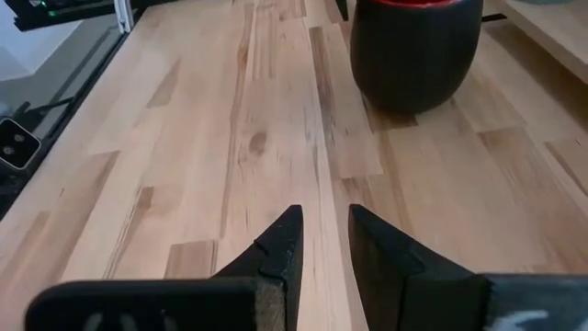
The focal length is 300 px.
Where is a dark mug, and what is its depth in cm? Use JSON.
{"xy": [415, 51], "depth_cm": 22.3}
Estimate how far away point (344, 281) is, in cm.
19.9
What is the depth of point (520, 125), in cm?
25.9
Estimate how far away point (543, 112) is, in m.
0.265
